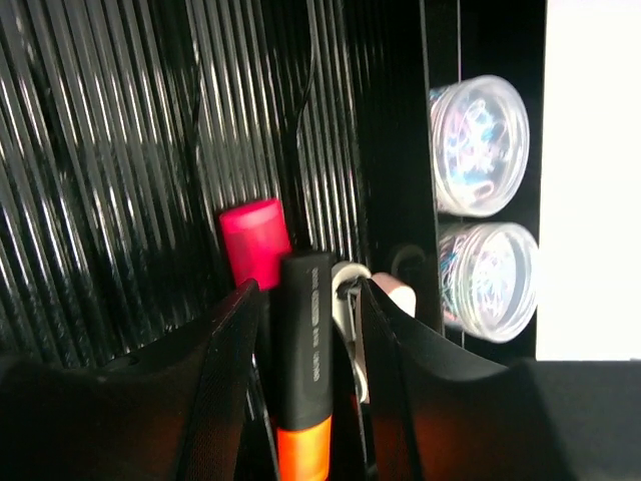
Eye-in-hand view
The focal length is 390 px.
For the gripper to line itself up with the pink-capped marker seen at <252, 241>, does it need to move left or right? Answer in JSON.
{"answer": "left"}
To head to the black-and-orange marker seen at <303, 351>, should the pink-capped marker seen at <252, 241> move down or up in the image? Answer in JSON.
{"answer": "down"}
